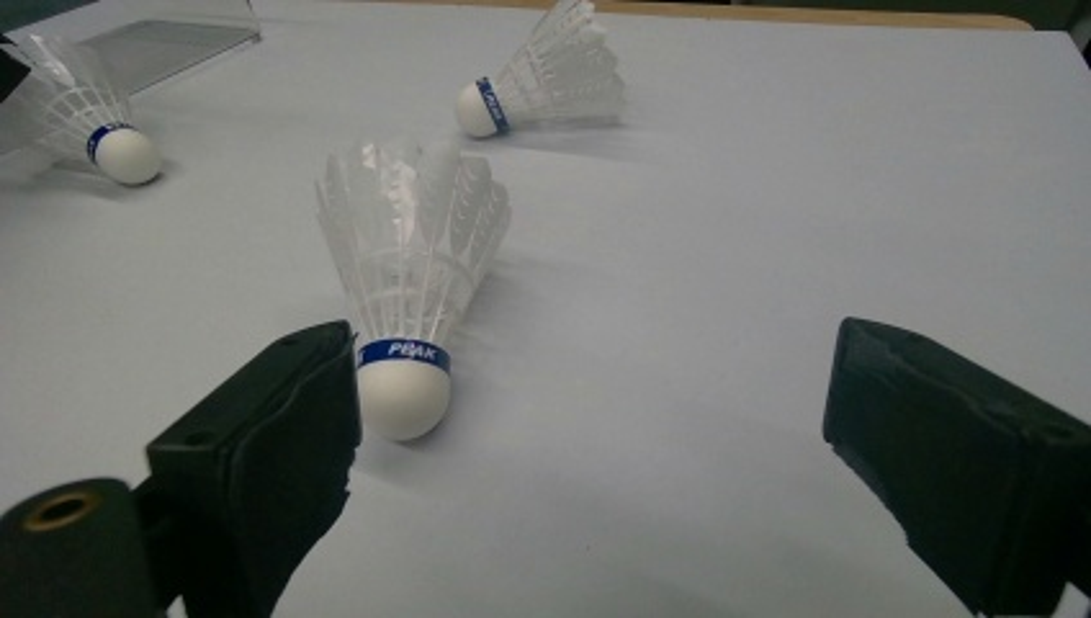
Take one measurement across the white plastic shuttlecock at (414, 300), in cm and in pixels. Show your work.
Physical size ≈ 8.2 cm
Opposite edges: (414, 142), (414, 436)
Apparent size = 436 - 142 = 294 px
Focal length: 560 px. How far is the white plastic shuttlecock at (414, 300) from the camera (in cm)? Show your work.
Distance from the camera = focal length × physical size / apparent size = 560 × 8.2 / 294 = 15.6 cm
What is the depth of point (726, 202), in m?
0.230
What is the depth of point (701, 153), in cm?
26.0
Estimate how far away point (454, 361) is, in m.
0.178
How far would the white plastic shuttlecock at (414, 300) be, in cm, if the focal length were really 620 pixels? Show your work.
Distance from the camera = focal length × physical size / apparent size = 620 × 8.2 / 294 = 17.3 cm
